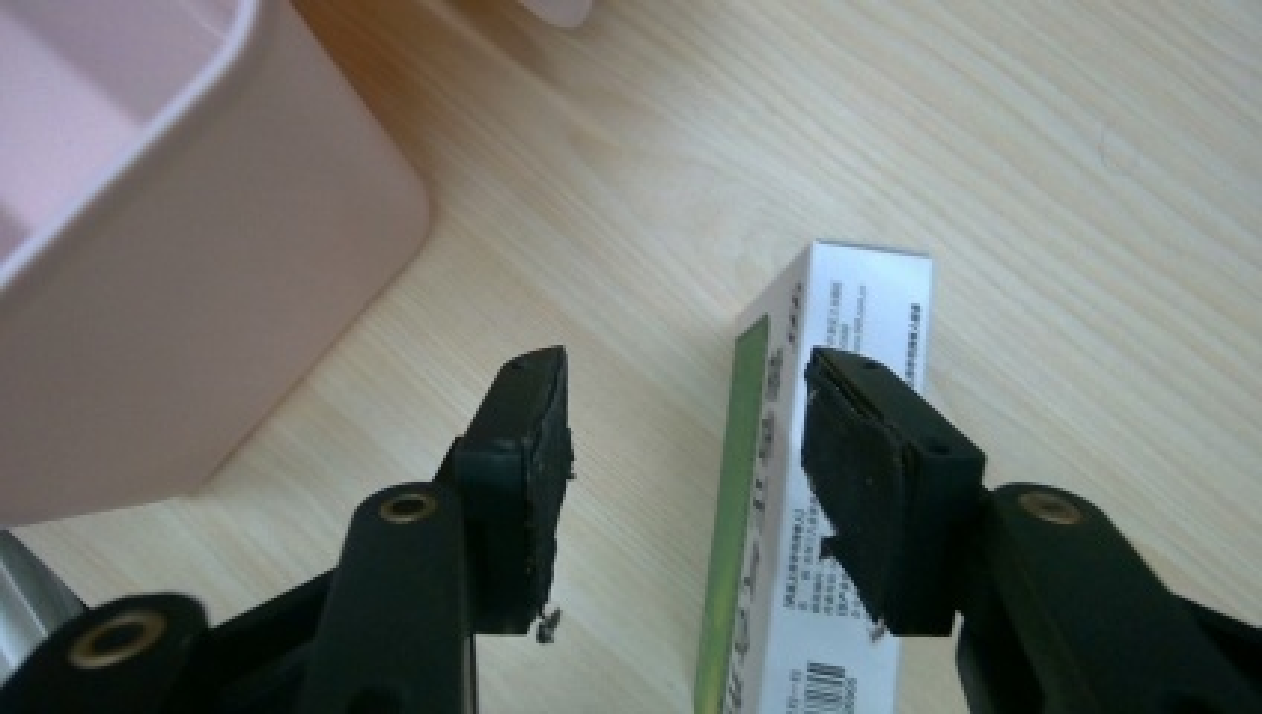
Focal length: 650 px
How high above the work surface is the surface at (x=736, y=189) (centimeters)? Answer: ~0.0 centimetres
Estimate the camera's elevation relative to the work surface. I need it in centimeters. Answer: ~23.6 centimetres
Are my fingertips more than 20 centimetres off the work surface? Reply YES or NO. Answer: NO
